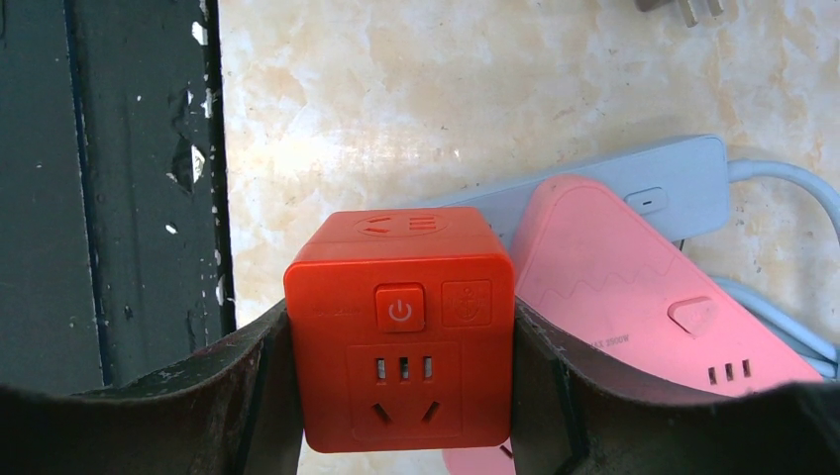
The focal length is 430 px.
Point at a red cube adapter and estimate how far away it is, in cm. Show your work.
Position in the image: (397, 281)
Edges: (292, 333), (512, 325)
Span in the image = √((512 − 292)² + (333 − 325)²) = 220 px
True span ≈ 5.7 cm
Depth = focal length × true span ÷ span in the image = 430 × 5.7 ÷ 220 = 11.1 cm
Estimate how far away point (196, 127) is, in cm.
20.7
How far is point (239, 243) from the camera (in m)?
0.217
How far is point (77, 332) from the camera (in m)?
0.213
